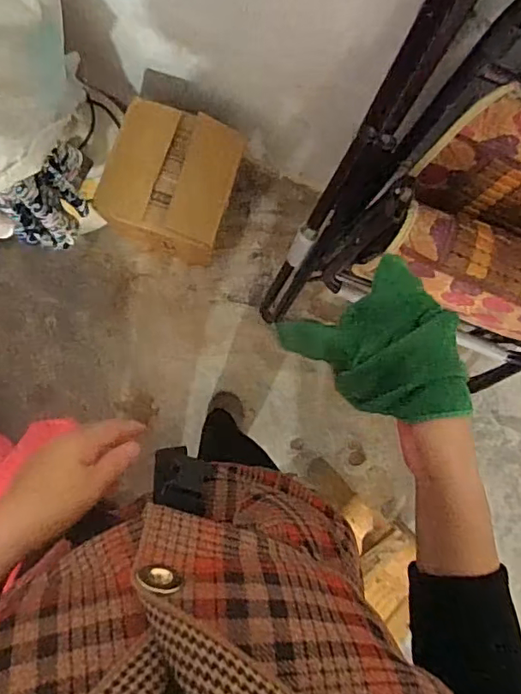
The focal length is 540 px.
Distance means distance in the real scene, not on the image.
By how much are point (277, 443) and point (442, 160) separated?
0.826 m

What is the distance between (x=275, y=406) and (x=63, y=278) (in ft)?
1.969

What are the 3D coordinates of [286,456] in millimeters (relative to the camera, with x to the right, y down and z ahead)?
(67, 279, 1375)

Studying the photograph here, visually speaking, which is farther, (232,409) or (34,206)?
(232,409)

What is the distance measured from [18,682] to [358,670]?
0.148 metres

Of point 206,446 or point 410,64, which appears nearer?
point 410,64

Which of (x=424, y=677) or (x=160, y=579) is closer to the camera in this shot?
(x=424, y=677)

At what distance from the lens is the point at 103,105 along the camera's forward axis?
48.91 inches

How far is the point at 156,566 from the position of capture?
0.949ft

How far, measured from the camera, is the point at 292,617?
265 millimetres

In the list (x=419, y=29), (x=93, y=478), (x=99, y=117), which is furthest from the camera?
(x=99, y=117)

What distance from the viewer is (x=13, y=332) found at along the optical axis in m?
1.286

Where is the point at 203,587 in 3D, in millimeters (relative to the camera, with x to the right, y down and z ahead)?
(-30, 125, 280)

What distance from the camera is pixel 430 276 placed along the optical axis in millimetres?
744

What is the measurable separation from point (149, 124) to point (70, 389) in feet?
2.146

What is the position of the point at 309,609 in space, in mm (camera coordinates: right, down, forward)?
(25, 133, 273)

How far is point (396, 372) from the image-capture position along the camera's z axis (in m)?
0.428

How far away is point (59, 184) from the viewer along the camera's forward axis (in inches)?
34.10

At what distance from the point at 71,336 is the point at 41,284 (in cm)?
13.9

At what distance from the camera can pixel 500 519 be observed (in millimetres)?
1430

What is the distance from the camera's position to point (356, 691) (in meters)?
0.235

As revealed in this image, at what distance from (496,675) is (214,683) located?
29.0 cm

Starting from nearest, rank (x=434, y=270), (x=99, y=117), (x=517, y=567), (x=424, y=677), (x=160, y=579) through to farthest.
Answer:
1. (x=424, y=677)
2. (x=160, y=579)
3. (x=434, y=270)
4. (x=99, y=117)
5. (x=517, y=567)
